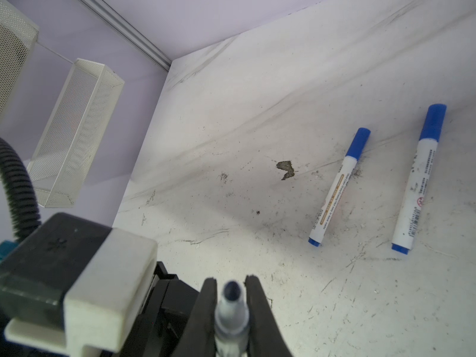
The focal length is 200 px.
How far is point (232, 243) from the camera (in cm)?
31.6
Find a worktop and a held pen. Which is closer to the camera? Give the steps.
Worktop: pixel (256, 108), depth ≈ 36.3 cm
Held pen: pixel (231, 320), depth ≈ 6.6 cm
Depths: 6.6 < 36.3
Answer: held pen
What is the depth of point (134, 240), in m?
0.084
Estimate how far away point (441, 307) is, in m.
0.165
